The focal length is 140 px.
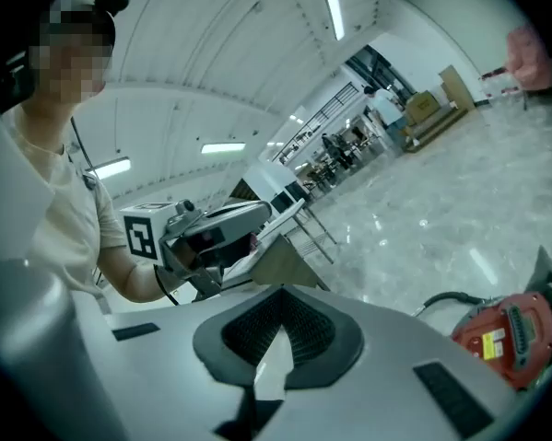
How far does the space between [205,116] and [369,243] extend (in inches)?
122.57

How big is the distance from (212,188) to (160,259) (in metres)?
5.091

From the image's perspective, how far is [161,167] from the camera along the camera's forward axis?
2.155 meters

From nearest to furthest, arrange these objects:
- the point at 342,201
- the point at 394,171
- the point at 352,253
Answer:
1. the point at 352,253
2. the point at 394,171
3. the point at 342,201

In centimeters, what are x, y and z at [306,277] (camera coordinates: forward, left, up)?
(109.1, -24.9, -47.4)

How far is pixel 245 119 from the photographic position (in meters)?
2.684

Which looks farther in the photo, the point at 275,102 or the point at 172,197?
the point at 172,197

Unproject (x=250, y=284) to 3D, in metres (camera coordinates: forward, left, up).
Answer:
(0.856, 0.169, -0.413)

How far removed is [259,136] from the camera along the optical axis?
3.738 metres

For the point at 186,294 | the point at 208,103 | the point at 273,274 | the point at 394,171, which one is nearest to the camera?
the point at 273,274

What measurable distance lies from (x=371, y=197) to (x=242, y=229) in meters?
2.684

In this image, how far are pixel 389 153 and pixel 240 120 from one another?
3.732 metres

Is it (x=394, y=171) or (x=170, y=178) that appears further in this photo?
(x=170, y=178)

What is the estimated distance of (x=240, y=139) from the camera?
10.792 ft

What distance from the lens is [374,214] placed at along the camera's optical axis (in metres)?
1.683

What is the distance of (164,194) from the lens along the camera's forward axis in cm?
288.4

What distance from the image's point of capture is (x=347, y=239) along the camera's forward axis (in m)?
1.733

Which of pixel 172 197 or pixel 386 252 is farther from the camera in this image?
pixel 172 197

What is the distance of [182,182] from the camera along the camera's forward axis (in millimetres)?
2845

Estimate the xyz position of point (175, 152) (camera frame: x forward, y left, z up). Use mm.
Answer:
(2135, 1894, 1261)

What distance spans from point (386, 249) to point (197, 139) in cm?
338.1

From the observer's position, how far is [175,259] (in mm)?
139

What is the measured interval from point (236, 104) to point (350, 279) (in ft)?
9.866
